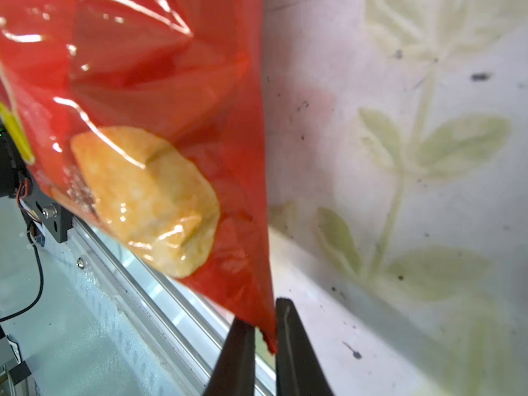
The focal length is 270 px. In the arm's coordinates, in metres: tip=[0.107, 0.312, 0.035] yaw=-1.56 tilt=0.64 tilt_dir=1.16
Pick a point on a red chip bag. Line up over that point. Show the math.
Red chip bag: pixel (108, 17)
Where the gripper would land: (298, 275)
Gap right in the image ≈ -0.018 m
Gap up in the image ≈ 0.085 m
Image right, in the arm's axes = (cos(yaw), sin(yaw)) = (cos(-1.56), sin(-1.56)) = (0.011, -1.000)
Image up, in the arm's axes = (-sin(yaw), cos(yaw)) = (1.000, 0.011)
Move = gap right * image right + gap up * image up = -0.018 * (0.011, -1.000) + 0.085 * (1.000, 0.011) = (0.085, 0.019) m
Target = tip + move = (0.107, 0.312) + (0.085, 0.019) = (0.192, 0.331) m
Length of the move = sqrt(0.085^2 + 0.019^2) = 0.087 m
Lined up before moving (within 0.02 m)? 0.087 >= 0.02, so no
